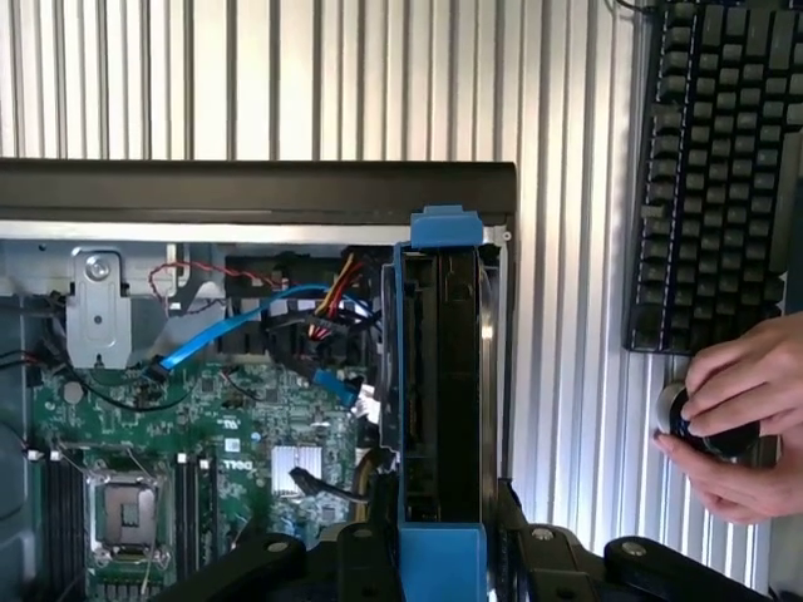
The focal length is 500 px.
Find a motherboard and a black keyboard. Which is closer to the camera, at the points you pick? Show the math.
Motherboard: at (171, 485), depth ~ 44.6 cm
Black keyboard: at (720, 153), depth ~ 40.2 cm
Depths: 40.2 < 44.6
Answer: black keyboard
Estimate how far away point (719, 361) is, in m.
0.38
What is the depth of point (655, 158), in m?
0.41
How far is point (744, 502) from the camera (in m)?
0.41
